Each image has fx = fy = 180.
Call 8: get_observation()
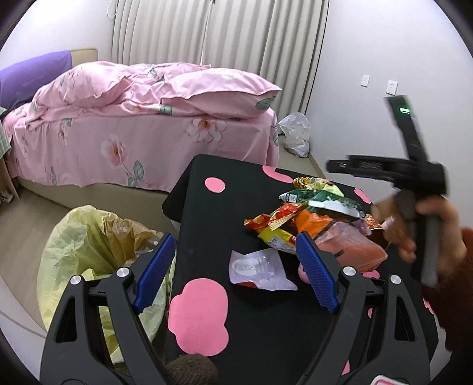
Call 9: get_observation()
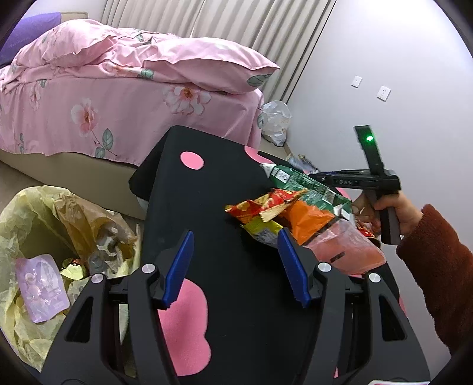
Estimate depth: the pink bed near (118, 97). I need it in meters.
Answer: 0.347 metres.
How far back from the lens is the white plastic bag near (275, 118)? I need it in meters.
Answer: 1.680 metres.
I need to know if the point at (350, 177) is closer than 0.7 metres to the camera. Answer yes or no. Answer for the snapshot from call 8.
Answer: No.
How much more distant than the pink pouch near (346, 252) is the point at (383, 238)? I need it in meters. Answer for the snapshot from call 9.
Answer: 0.104 metres.
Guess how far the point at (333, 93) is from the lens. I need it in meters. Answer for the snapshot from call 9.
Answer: 1.167 metres.
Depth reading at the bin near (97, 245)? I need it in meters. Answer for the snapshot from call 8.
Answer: 0.209 metres.
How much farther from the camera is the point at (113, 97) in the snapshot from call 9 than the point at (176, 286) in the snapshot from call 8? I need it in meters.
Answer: 0.173 metres.
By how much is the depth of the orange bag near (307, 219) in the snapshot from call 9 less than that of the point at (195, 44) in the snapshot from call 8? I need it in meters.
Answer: 1.462 metres.
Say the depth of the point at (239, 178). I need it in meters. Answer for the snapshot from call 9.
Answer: 0.295 metres.
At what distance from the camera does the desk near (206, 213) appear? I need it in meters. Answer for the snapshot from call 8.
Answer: 0.271 metres.
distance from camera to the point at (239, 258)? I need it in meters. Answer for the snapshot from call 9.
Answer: 0.185 metres.
